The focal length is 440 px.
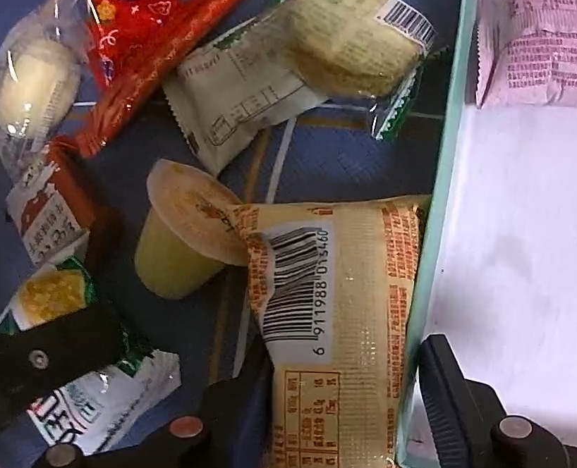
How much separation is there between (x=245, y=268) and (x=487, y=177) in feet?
0.310

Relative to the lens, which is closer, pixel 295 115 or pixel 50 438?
pixel 50 438

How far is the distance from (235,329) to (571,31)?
0.160m

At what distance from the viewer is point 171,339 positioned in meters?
0.163

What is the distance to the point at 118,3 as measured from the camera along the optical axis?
0.186m

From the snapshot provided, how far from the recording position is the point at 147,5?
19.2cm

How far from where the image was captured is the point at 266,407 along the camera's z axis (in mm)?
102

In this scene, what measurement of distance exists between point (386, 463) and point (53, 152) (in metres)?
0.187

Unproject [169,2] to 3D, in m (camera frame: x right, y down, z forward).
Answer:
(-0.064, -0.117, 0.194)

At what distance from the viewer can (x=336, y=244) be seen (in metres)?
0.118

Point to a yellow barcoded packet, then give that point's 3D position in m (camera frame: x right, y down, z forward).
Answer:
(337, 298), at (0.013, 0.017, 0.114)

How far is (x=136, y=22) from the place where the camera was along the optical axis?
195 mm

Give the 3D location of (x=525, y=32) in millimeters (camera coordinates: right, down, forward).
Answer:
(79, -70, 121)

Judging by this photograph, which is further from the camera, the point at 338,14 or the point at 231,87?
the point at 231,87

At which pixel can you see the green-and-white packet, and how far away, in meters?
[105,396], 0.126 meters

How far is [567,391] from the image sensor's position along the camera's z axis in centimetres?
11.4

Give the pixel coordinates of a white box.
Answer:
[460,129]

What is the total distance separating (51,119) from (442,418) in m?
0.227

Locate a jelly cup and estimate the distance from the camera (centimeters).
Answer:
(178, 241), 14.3 centimeters

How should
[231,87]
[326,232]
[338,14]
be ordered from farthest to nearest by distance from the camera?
[231,87] → [338,14] → [326,232]

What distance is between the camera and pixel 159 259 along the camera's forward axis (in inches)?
5.76
